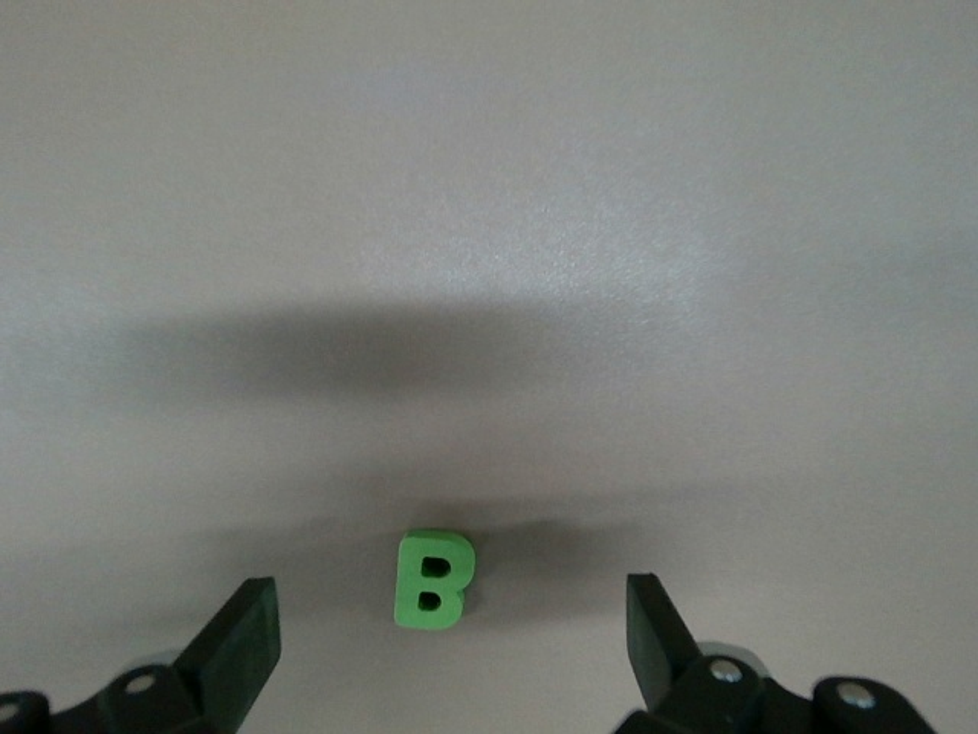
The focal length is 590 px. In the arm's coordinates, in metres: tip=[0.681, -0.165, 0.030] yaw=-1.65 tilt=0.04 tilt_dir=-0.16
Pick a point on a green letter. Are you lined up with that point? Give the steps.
Green letter: pixel (436, 558)
Where the gripper would land: (457, 547)
Gap right in the image: about -0.008 m
Gap up in the image: about -0.007 m
Image right, in the arm's axes = (cos(yaw), sin(yaw)) = (cos(-1.65), sin(-1.65)) = (-0.079, -0.997)
Image up, in the arm's axes = (-sin(yaw), cos(yaw)) = (0.997, -0.079)
Move = gap right * image right + gap up * image up = -0.008 * (-0.079, -0.997) + (-0.007) * (0.997, -0.079) = (-0.006, 0.009) m
New position = tip + move = (0.681, -0.165) + (-0.006, 0.009) = (0.675, -0.156) m
Distance to move = sqrt((-0.006)^2 + 0.009^2) = 0.011 m
Lined up (within 0.02 m)? 0.011 < 0.02, so yes
